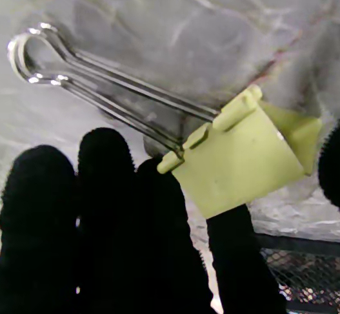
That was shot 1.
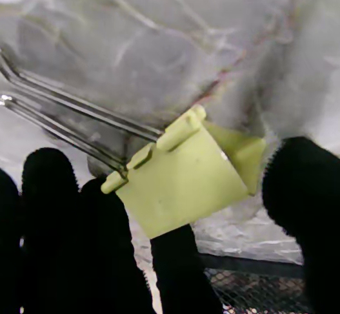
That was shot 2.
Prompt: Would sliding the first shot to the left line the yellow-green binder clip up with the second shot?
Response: yes

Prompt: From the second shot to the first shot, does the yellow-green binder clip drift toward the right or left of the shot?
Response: right

